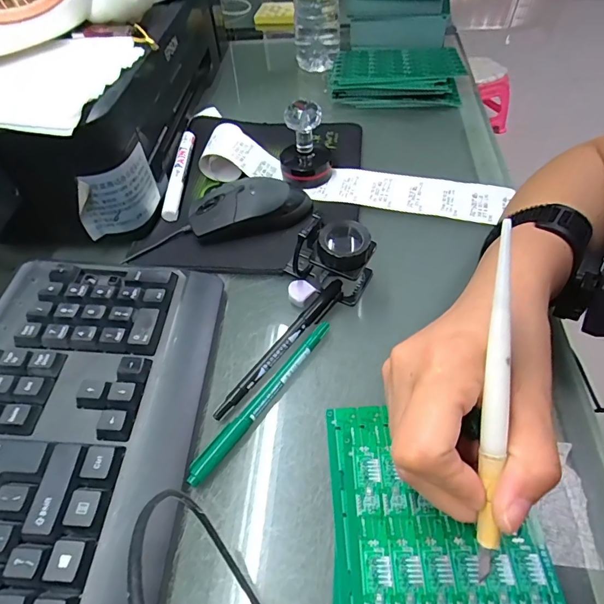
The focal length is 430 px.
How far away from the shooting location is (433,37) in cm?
58.5

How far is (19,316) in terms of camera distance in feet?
0.992

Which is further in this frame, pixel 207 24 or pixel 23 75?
pixel 207 24

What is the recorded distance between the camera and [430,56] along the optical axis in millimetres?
531

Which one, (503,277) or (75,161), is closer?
(503,277)

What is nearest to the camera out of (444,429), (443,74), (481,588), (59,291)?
(444,429)

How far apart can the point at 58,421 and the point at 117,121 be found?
9.20 inches

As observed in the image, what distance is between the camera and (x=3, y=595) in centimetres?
20.0

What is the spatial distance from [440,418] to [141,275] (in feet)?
0.826

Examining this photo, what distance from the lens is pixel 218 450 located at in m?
0.262

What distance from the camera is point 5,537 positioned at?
215 mm

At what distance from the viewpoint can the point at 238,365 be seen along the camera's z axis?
1.025ft

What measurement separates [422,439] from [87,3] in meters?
0.446

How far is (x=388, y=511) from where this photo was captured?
8.07 inches

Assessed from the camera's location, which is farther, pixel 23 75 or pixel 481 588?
pixel 23 75

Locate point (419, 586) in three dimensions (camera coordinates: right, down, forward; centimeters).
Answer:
(5.1, 12.3, 18.5)

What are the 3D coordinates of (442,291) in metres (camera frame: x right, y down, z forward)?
(0.116, -0.009, 0.355)

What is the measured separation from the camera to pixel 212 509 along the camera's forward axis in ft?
0.825

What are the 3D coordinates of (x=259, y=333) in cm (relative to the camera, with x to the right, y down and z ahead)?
(-3.3, 2.4, 32.9)

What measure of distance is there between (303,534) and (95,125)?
0.317 meters

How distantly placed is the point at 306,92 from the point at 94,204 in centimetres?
39.0

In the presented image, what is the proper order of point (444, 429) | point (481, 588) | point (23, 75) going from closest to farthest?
1. point (444, 429)
2. point (481, 588)
3. point (23, 75)

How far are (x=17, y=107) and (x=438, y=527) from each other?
1.298 feet
